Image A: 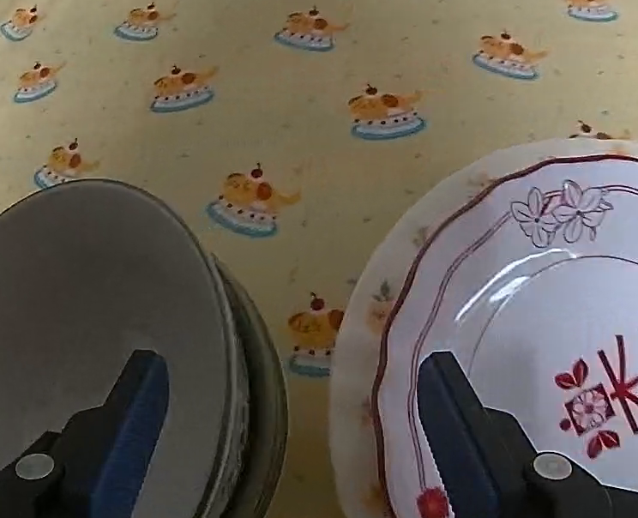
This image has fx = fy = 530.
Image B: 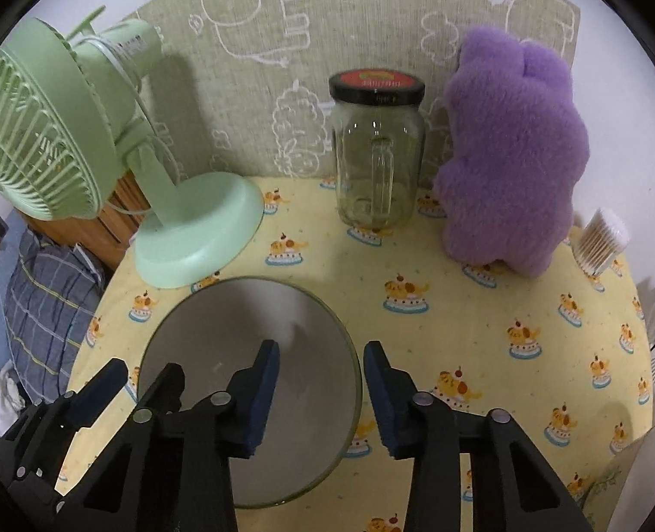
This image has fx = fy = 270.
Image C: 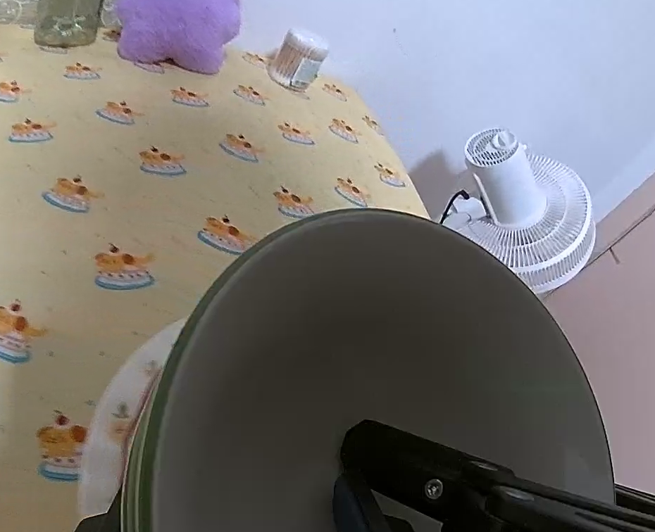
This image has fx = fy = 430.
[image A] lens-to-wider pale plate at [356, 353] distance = 17.7 cm
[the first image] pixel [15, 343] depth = 13.8 cm
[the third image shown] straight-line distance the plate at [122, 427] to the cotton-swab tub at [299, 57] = 47.4 cm
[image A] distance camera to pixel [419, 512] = 14.7 cm
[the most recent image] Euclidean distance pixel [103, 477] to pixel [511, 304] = 15.8 cm
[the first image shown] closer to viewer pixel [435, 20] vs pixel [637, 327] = Pixel [637, 327]
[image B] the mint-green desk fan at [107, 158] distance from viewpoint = 11.4 cm
